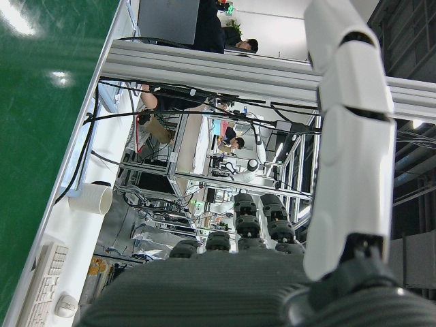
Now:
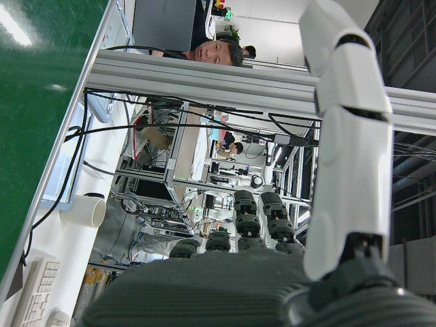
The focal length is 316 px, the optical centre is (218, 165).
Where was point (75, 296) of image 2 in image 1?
[82, 281]
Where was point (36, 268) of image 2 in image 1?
[47, 252]
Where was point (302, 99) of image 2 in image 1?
[305, 88]
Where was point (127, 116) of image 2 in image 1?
[132, 106]
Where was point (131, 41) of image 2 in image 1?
[137, 33]
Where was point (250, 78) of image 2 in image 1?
[254, 67]
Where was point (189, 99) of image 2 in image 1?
[196, 87]
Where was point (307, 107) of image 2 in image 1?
[309, 95]
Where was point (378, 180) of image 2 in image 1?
on the gripper
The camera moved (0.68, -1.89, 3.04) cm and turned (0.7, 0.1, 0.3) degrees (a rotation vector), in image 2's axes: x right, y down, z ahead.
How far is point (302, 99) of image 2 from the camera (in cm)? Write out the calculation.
In image 1: (305, 88)
Lens distortion: small
With the camera's turn undone = (305, 88) rotated by (-0.7, -0.1, -0.3) degrees = (304, 92)
Shift in y = 92 - 99 = -7 px, too small to triangulate
Depth by eye ≈ 49.0 cm
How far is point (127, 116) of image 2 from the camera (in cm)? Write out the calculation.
In image 1: (132, 106)
Lens distortion: small
With the camera's turn undone = (132, 106) rotated by (-0.7, -0.1, -0.3) degrees = (131, 110)
Shift in y = 110 - 116 = -6 px, too small to triangulate
Depth by eye ≈ 112.1 cm
